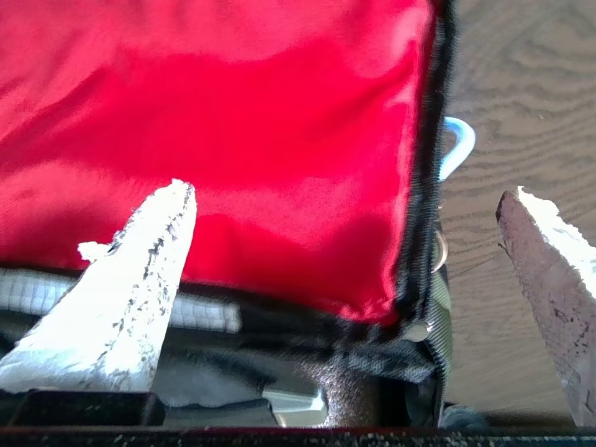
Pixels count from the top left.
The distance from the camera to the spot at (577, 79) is 213mm.
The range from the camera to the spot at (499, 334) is 378mm.
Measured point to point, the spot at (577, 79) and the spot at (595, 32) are 24mm apart.
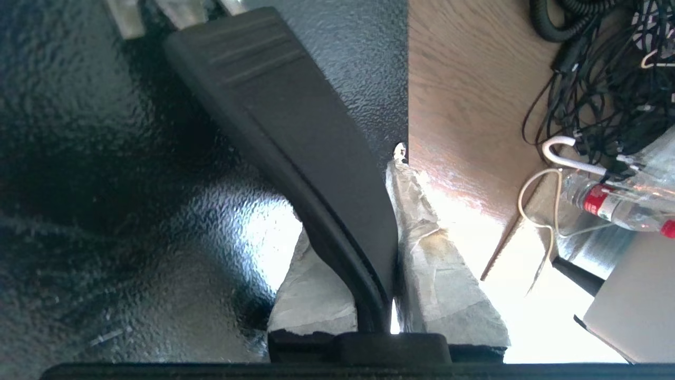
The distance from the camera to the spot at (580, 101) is 681mm.
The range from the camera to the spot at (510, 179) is 681mm.
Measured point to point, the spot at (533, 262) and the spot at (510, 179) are 296mm apart.
